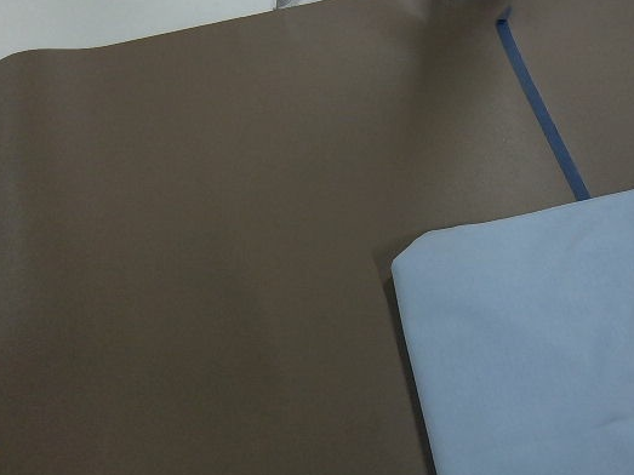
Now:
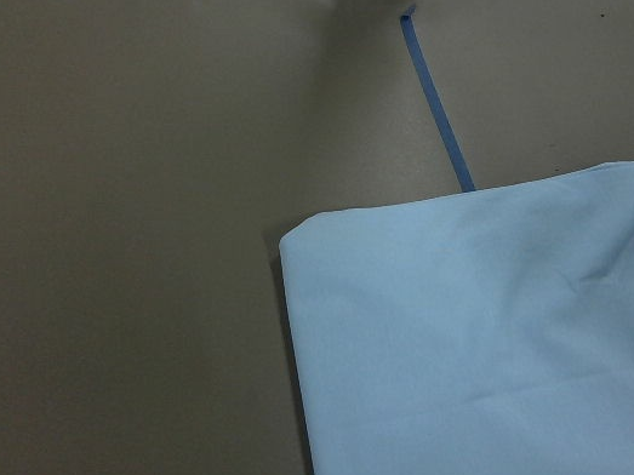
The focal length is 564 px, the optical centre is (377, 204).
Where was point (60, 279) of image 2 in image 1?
[187, 309]
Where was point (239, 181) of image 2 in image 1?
[346, 204]
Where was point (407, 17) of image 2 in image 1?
[503, 21]
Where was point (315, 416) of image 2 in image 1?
[440, 442]
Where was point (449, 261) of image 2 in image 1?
[568, 275]
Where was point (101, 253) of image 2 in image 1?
[223, 283]
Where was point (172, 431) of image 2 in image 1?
[301, 457]
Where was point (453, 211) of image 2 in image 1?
[569, 222]
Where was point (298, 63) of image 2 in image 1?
[396, 80]
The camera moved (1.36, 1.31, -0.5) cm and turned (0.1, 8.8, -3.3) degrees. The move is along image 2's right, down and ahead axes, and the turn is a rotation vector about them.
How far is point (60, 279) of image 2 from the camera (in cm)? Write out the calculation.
Same point in image 1: (187, 309)
Lens distortion: small
With the camera's turn undone = (187, 309) rotated by (-0.1, -8.8, 3.3) degrees = (78, 303)
Parallax in y = 303 - 279 = 24 px
Pixels from centre = 303 - 204 = 99 px
Depth = (focal length × move down - pixels from centre × move ahead) / parallax = (564 × 1.31 - 99 × (-0.5)) / 24 = (738.84 - (-49.5)) / 24 = 788.34 / 24 = 32.8 cm
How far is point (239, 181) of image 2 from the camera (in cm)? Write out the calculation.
Same point in image 1: (346, 204)
Lens distortion: small
With the camera's turn undone = (346, 204) rotated by (-0.1, -8.8, 3.3) degrees = (258, 201)
Parallax in y = 201 - 181 = 20 px
Pixels from centre = 201 - 204 = -3 px
Depth = (focal length × move down - pixels from centre × move ahead) / parallax = (564 × 1.31 - (-3) × (-0.5)) / 20 = (738.84 - 1.5) / 20 = 737.34 / 20 = 36.9 cm
